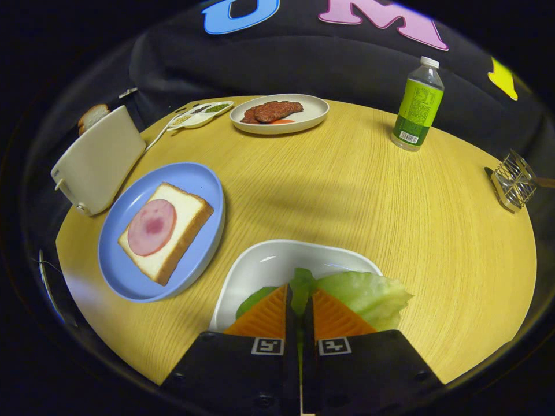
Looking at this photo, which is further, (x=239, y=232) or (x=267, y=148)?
(x=267, y=148)

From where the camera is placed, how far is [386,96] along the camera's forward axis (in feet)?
1.25

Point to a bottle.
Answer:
(418, 104)

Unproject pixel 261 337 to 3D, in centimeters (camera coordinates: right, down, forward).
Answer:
(-1.1, 7.3, 7.3)

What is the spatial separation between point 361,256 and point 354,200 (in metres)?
0.08

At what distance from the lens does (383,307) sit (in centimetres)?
11.3

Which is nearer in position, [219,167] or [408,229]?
[408,229]

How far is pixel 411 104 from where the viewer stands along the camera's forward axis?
0.19 meters

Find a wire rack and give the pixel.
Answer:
(514,182)

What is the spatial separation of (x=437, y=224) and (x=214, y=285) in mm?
260

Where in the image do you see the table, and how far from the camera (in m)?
(389, 219), 0.182 m

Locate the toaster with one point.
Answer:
[98, 159]

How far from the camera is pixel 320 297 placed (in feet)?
0.39

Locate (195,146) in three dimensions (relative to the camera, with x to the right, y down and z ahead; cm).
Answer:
(-16.5, -13.8, 33.1)

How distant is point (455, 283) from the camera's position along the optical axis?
11.6cm

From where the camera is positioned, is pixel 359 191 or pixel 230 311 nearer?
pixel 230 311

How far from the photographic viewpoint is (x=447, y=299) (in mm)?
109

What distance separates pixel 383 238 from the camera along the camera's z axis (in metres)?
0.17

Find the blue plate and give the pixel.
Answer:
(124,277)

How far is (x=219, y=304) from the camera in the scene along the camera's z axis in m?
0.14

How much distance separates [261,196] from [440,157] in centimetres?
33.3

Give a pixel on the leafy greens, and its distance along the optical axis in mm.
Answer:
[361, 292], 126 mm

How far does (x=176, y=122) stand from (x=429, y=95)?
563 millimetres
